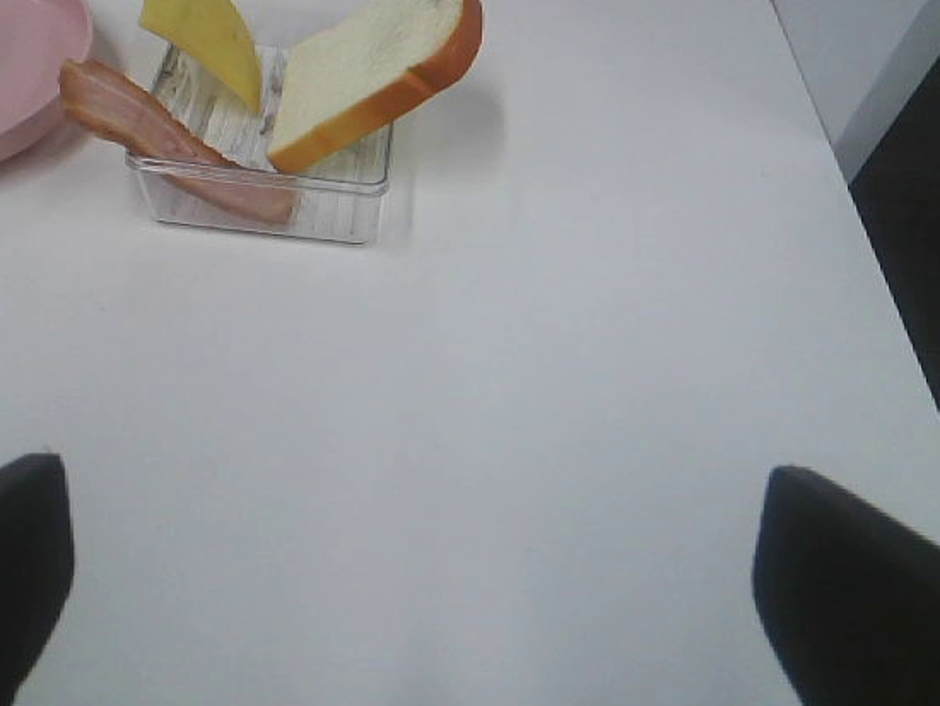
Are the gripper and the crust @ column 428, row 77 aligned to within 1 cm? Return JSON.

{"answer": false}

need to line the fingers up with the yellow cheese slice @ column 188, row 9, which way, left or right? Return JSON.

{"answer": "left"}

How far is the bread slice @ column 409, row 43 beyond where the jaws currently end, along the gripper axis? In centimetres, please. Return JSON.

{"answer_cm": 36.2}

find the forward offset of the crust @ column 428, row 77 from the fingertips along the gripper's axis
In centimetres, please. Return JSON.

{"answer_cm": 33.9}

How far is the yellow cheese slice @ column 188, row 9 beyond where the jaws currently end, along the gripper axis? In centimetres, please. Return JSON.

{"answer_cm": 42.0}

